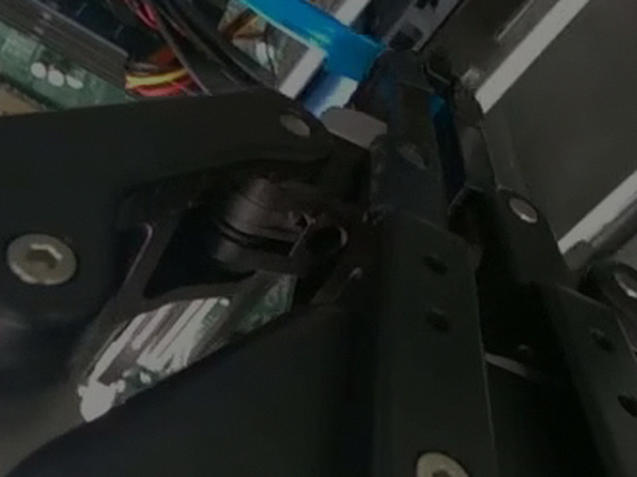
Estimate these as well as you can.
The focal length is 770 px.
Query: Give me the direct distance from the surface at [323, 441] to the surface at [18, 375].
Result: Roughly 28 millimeters.
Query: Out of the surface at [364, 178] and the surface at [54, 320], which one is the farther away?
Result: Probably the surface at [364, 178].
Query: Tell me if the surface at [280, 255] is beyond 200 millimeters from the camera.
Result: no
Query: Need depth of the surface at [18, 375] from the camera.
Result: 71 millimeters from the camera.
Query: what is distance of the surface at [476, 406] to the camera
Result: 73 millimeters, roughly.
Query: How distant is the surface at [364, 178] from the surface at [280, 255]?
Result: About 18 millimeters, straight-line.
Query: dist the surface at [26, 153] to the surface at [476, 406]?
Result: approx 52 millimeters
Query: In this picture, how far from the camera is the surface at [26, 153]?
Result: I'd say 81 millimeters.
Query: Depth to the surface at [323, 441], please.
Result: The camera is 72 millimeters from the surface at [323, 441].
